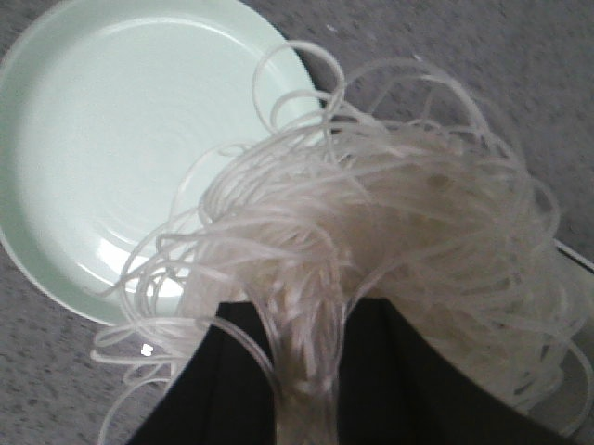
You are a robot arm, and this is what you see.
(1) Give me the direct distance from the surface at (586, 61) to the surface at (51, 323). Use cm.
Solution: 33.6
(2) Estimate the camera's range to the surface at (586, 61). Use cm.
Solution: 26.6
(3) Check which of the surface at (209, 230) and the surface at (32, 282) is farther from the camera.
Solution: surface at (32, 282)
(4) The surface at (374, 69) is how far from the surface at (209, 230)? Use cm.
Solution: 16.5
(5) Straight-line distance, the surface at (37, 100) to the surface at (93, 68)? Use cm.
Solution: 3.5
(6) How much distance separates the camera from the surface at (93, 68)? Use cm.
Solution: 26.3
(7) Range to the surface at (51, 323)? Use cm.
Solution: 25.2
